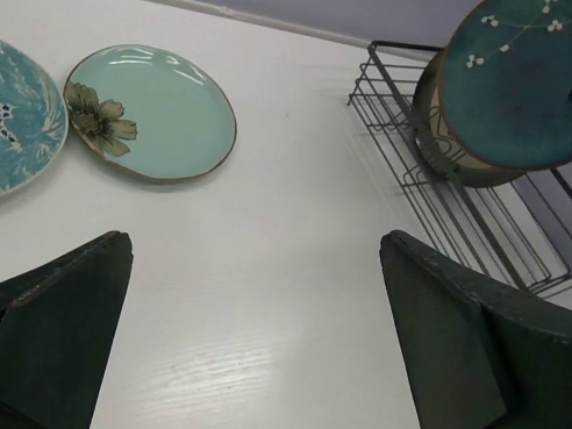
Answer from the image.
Which way does the dark teal plate at (551, 34) travel if it's shoved outward, away from the photo's middle, left or right?
Answer: Right.
Counting pixel columns from the left edge, does the dark teal plate at (551, 34) come after the middle column?
Answer: Yes.
Answer true or false: the brown flower at (97, 121) would be the shorter one if set beside the pale mint plate at (145, 109).
Answer: True.
If this photo were rotated 180 degrees, which side would the pale mint plate at (145, 109) be on, right or left?
Answer: Right.
